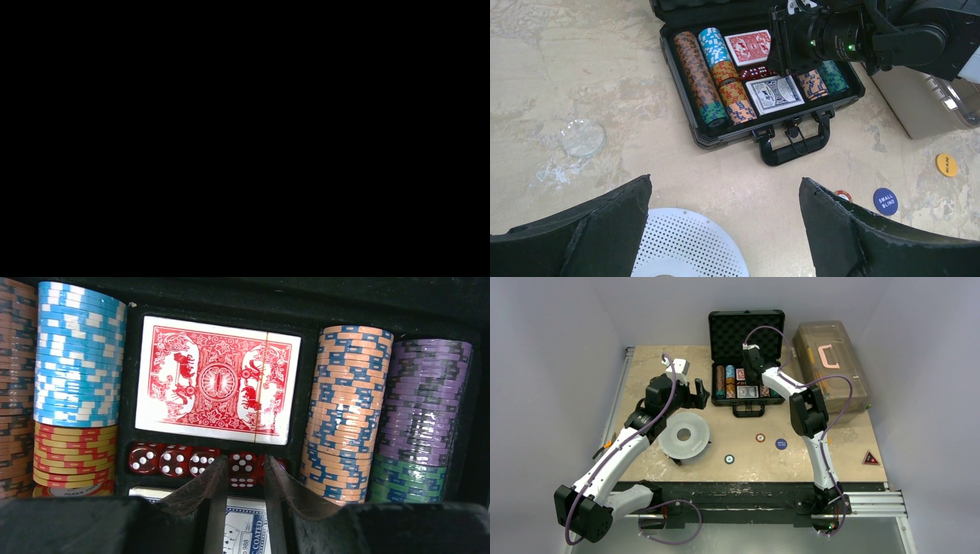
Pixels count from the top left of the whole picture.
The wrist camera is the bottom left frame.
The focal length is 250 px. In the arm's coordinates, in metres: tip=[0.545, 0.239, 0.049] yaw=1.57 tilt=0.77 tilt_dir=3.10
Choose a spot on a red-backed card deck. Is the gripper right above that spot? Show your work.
Red-backed card deck: at (218, 381)
Going straight down, the gripper lands at: (246, 462)
Offset right in the image ≈ -0.016 m
Offset up in the image ≈ 0.048 m
Image right, in the arm's axes = (cos(yaw), sin(yaw)) = (cos(1.57), sin(1.57)) = (0.001, 1.000)
Image up, in the arm's axes = (-sin(yaw), cos(yaw)) = (-1.000, 0.001)
Move = offset right × image right + offset up × image up = -0.016 × (0.001, 1.000) + 0.048 × (-1.000, 0.001) = (-0.048, -0.016) m
New position = tip + move = (0.545, 0.239) + (-0.048, -0.016) = (0.497, 0.223) m
Distance to move = √((-0.048)² + (-0.016)²) = 0.051 m
Lined up (within 0.02 m)? 0.051 ≥ 0.02, so no
